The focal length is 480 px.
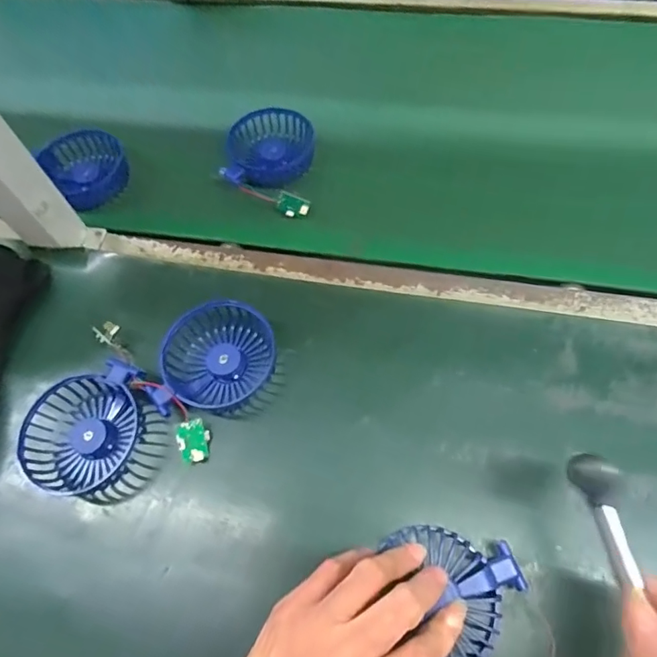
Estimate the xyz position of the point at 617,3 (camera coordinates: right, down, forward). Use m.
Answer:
(0.358, -0.403, 0.588)

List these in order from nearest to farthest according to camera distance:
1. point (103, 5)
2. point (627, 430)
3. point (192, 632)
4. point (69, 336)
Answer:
point (192, 632) < point (627, 430) < point (69, 336) < point (103, 5)

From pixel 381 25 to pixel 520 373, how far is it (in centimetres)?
61.6

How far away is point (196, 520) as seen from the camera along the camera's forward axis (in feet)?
1.141

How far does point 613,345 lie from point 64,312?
0.470 m

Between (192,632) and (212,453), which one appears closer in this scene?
(192,632)

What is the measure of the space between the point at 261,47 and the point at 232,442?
600 millimetres

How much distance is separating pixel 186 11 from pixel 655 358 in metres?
0.729

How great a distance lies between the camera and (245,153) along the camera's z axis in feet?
1.653

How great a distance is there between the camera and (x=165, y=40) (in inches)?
26.82

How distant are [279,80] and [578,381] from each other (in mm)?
610

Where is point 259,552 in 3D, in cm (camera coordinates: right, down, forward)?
(-5.0, 16.0, 34.0)

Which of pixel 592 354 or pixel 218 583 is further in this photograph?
pixel 592 354

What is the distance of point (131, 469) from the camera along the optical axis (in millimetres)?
368

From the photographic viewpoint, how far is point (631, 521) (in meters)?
0.330

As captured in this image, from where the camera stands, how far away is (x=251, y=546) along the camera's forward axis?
13.45 inches

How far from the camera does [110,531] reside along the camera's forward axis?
13.70 inches

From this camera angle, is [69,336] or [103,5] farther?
[103,5]

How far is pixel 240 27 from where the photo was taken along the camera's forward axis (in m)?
0.683

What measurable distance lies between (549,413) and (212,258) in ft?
1.049

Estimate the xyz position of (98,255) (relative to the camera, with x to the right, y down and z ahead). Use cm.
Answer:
(-21.7, -6.9, 44.8)

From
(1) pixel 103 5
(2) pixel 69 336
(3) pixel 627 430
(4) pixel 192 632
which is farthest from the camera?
(1) pixel 103 5

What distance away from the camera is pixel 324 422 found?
0.375 meters
